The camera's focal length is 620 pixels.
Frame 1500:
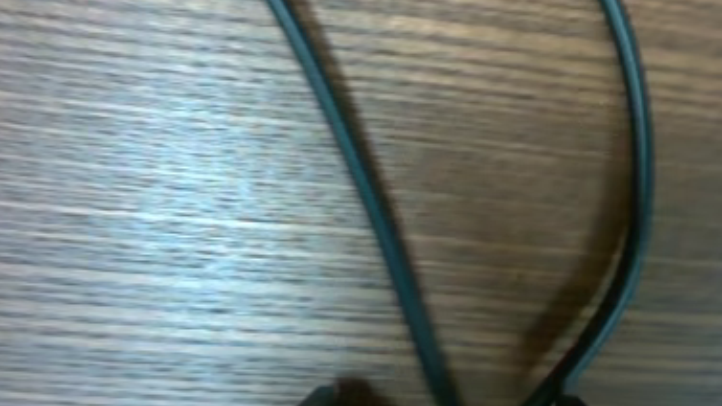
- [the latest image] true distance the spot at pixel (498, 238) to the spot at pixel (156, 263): 56 millimeters
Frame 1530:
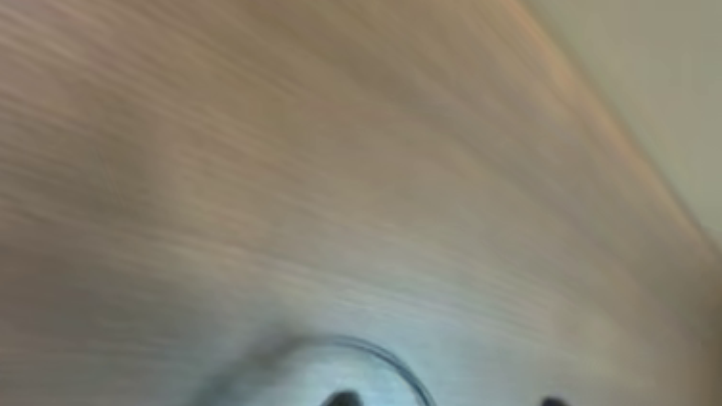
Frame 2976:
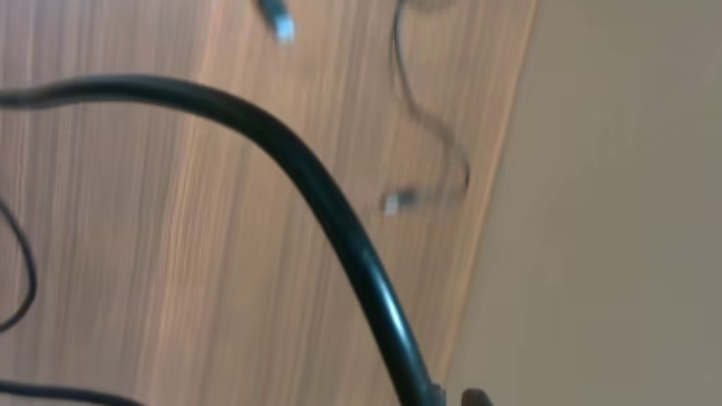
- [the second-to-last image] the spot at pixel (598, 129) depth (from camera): 401 millimeters
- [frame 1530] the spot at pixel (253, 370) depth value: 212 millimeters
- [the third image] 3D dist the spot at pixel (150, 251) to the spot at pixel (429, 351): 366 millimeters
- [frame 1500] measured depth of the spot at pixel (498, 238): 102 millimeters
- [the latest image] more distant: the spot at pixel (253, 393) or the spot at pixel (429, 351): the spot at pixel (429, 351)
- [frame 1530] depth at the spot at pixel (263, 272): 214 millimeters
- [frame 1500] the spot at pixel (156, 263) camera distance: 106 millimeters
